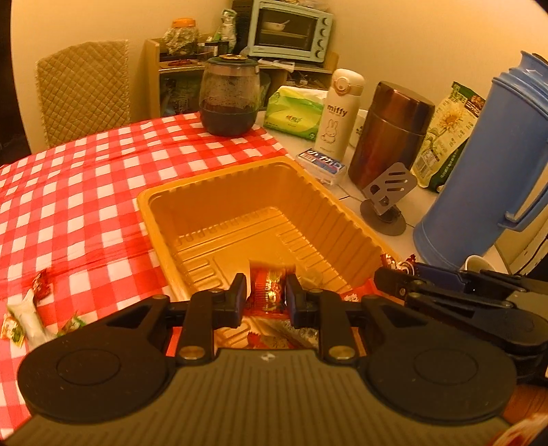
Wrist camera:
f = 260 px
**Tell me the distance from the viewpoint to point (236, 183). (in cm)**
~32.2 centimeters

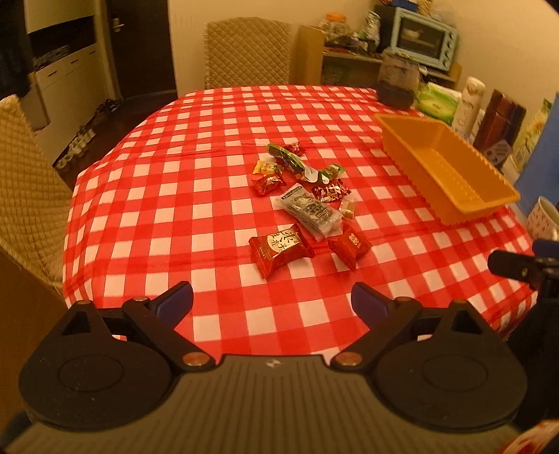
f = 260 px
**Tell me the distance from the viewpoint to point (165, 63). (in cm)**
~242.0 centimeters

